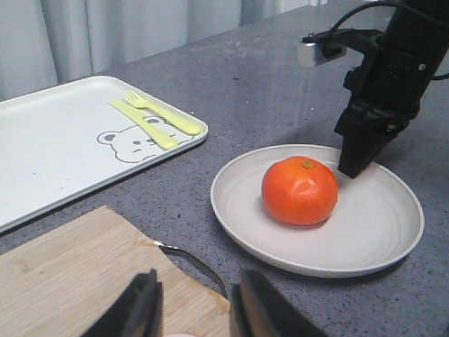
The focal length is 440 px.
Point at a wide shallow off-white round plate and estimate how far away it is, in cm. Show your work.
Pixel: (374, 224)
Edges: (213, 185), (420, 237)
Apparent size = √((420 - 213)² + (237 - 185)²) = 213 px
Physical size ≈ 19.6 cm
Distance from the camera = focal length · physical size / apparent size = 440 · 19.6 / 213 = 40.5 cm
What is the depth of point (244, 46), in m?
0.890
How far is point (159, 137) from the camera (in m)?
0.565
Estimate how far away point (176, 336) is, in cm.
31.5
